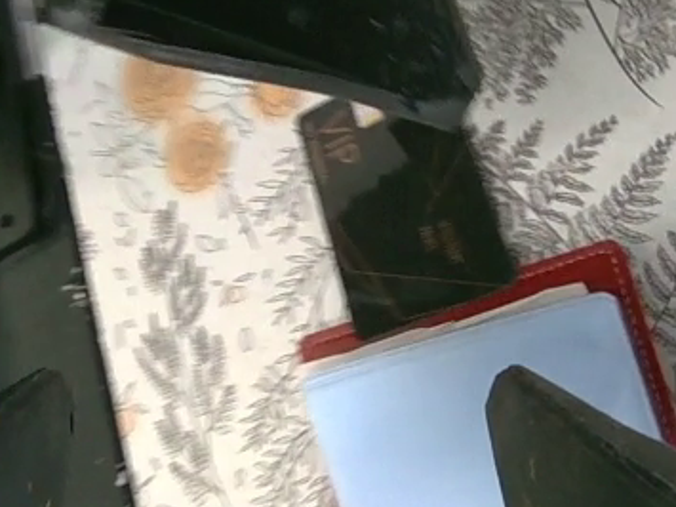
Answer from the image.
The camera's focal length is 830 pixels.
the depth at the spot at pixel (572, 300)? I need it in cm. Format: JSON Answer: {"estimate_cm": 21.7}
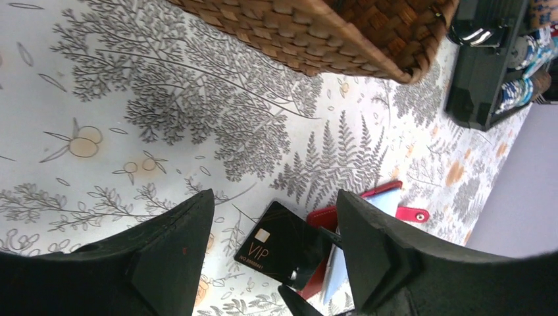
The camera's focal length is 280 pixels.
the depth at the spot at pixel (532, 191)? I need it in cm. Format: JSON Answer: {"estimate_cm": 69.5}
